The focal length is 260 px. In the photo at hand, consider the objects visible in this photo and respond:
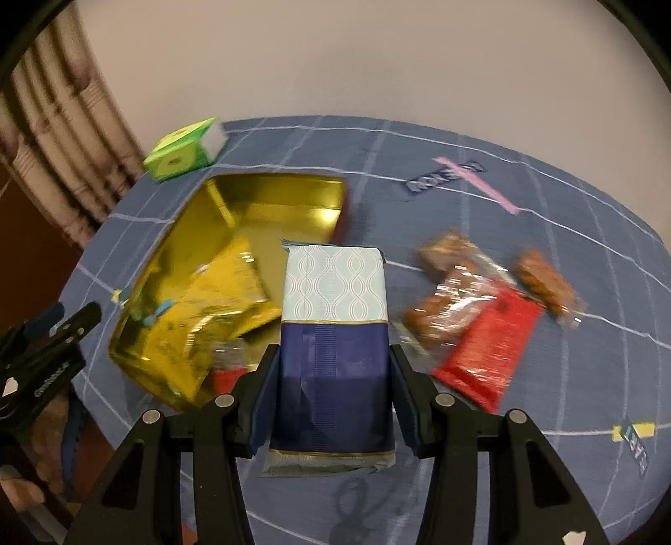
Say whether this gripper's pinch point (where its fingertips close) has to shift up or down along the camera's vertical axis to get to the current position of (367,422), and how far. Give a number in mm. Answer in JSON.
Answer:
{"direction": "down", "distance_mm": 20}

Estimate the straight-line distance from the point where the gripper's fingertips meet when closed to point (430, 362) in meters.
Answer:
0.097

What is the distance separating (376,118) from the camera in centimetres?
38.3

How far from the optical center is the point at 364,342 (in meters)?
0.112

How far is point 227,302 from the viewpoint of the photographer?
0.204m

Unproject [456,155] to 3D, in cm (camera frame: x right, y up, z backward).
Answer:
(17.9, 19.1, -31.3)

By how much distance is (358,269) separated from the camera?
0.423 feet

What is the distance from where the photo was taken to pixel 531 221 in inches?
9.55

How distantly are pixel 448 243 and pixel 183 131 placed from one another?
465 millimetres

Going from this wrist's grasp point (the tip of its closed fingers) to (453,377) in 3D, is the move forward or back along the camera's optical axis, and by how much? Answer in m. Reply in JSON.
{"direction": "forward", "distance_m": 0.044}

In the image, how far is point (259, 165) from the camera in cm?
34.4

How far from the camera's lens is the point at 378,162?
1.029 feet

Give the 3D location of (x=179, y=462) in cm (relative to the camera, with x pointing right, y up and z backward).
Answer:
(-5.2, -6.0, -6.1)

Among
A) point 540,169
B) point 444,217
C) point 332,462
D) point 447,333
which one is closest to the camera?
point 332,462

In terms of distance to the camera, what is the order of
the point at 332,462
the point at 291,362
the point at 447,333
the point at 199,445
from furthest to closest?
the point at 447,333 → the point at 291,362 → the point at 332,462 → the point at 199,445

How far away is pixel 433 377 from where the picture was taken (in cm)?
18.1

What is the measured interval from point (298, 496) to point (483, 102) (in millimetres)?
536

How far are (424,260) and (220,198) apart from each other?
0.819 feet

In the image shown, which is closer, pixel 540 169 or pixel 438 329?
pixel 438 329

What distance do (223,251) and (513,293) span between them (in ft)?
0.915

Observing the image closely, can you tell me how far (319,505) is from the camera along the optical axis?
14.0 cm

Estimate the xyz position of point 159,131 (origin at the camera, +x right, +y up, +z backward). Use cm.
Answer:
(-52.6, 46.8, -54.2)

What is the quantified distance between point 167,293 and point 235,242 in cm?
9.8

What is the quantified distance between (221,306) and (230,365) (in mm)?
55

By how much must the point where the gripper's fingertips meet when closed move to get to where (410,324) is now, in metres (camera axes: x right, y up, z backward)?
(0.059, 0.006, -0.069)

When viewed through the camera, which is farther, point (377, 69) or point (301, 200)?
point (377, 69)

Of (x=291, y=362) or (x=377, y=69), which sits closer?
(x=291, y=362)
